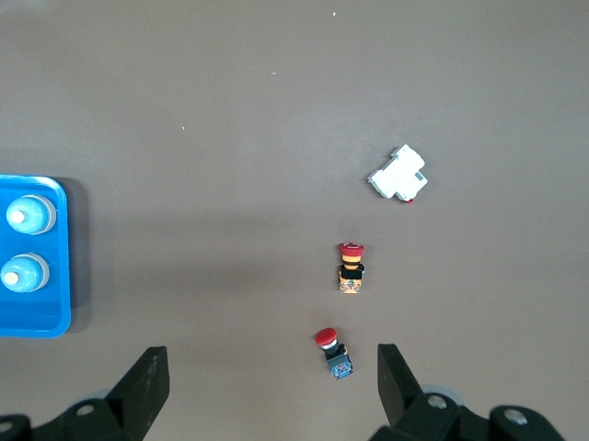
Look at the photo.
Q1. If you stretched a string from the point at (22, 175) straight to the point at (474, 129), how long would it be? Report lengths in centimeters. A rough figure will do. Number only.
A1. 73

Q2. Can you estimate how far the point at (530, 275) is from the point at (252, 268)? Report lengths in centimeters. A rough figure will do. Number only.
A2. 47

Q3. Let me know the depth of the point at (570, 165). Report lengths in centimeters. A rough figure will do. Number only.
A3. 57

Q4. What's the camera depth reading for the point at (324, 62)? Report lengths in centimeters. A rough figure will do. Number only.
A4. 55

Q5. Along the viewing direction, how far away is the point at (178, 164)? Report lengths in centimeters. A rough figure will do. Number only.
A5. 57

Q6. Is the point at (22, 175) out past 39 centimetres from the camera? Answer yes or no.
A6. Yes

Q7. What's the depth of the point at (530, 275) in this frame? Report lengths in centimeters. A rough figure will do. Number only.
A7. 59

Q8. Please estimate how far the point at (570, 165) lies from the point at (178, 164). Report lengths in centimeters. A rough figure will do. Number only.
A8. 63

